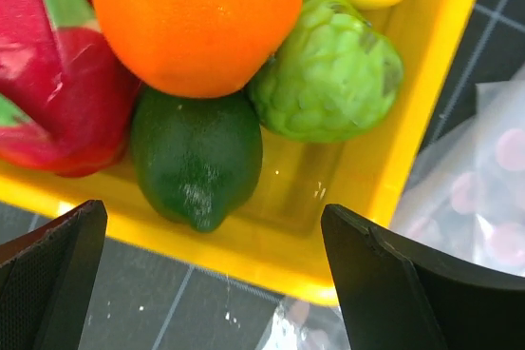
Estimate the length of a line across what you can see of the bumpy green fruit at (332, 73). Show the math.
Actual size ~ 5.9 cm
Opposite edges: (294, 139), (364, 19)
Apparent size = sqrt((364 - 294)**2 + (139 - 19)**2) = 139 px
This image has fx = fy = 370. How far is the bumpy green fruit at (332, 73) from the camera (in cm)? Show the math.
Distance = focal length * actual size / apparent size = 370 * 5.9 / 139 = 15.7 cm
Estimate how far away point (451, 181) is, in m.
0.220
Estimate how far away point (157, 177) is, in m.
0.165
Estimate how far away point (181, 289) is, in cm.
23.9
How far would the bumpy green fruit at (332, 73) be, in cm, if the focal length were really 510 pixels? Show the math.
Distance = focal length * actual size / apparent size = 510 * 5.9 / 139 = 21.6 cm
